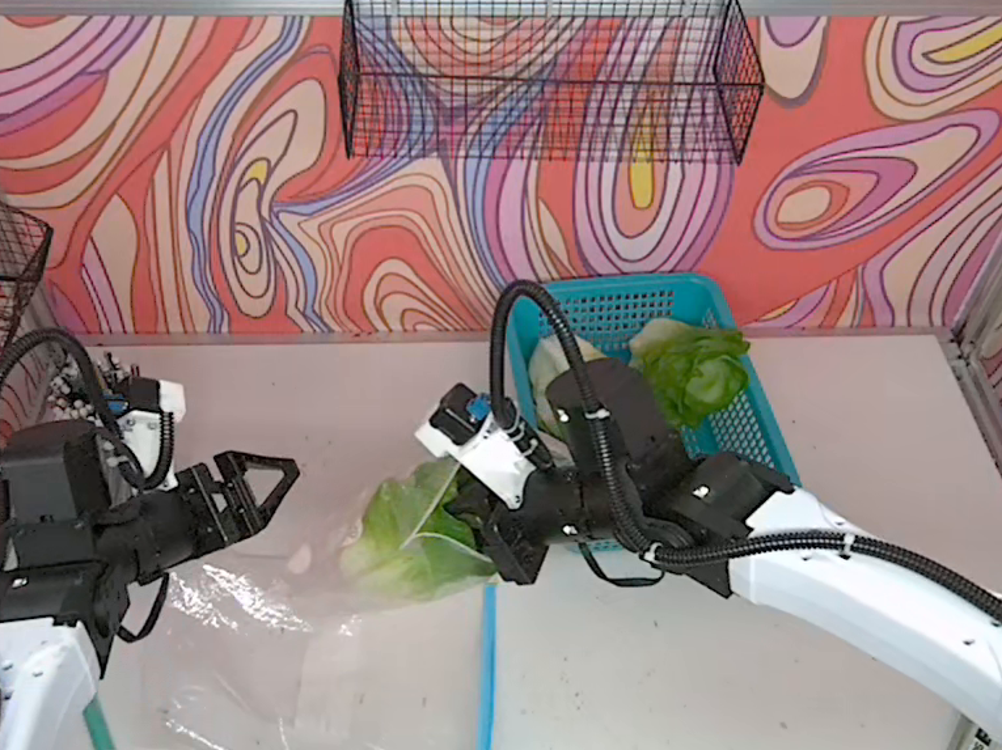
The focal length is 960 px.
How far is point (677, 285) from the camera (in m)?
1.158
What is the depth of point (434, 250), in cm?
116.6
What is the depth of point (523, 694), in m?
0.926
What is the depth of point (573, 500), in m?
0.673
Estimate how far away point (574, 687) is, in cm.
92.8
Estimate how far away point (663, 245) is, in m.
1.168
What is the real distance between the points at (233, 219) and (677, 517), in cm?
75.0
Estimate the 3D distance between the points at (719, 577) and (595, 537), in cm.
11.2
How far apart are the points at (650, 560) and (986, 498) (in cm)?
68.7
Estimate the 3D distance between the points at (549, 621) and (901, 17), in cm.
70.0
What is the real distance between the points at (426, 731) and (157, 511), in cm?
34.8
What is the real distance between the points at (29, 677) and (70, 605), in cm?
5.5
